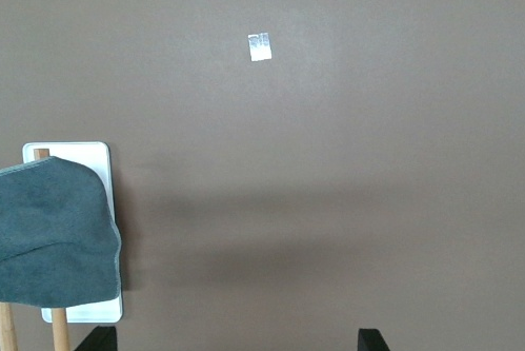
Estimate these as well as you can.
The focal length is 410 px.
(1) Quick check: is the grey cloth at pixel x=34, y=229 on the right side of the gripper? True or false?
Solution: false
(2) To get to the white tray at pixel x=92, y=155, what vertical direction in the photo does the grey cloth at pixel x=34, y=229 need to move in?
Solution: up
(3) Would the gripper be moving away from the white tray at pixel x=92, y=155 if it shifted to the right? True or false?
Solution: true
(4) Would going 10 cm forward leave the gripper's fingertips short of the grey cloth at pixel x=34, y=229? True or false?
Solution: true
